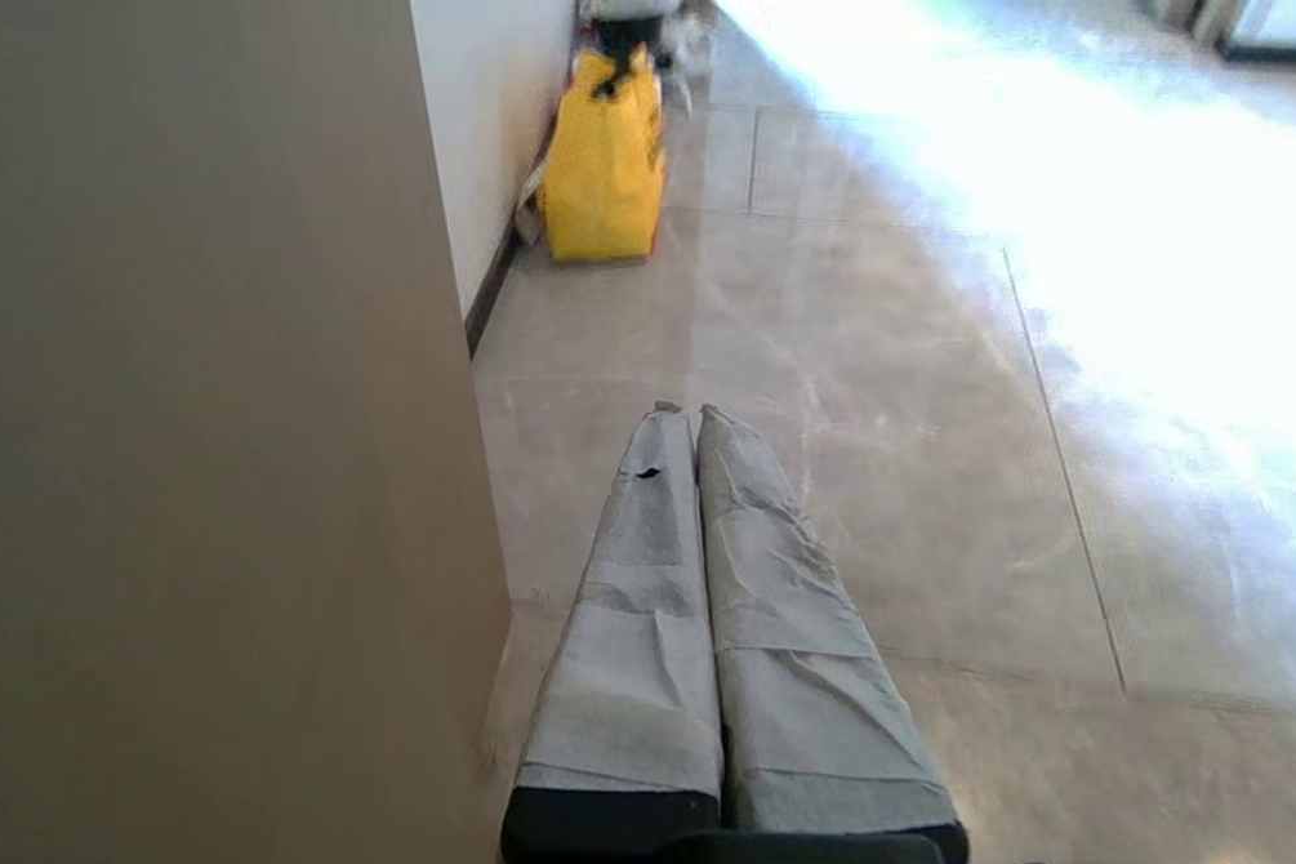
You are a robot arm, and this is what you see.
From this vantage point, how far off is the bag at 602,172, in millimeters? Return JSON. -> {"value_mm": 1194}
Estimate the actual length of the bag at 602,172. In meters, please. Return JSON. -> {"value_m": 0.311}
